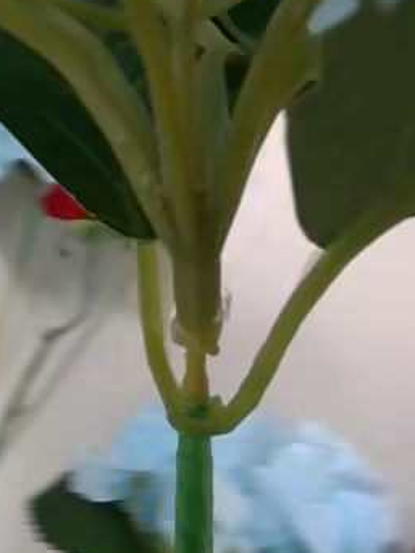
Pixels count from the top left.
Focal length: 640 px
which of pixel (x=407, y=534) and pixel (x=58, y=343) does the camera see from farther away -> Pixel (x=58, y=343).
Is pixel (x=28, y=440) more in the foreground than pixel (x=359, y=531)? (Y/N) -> N.
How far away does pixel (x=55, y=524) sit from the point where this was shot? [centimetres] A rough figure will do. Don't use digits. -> Thirty centimetres.
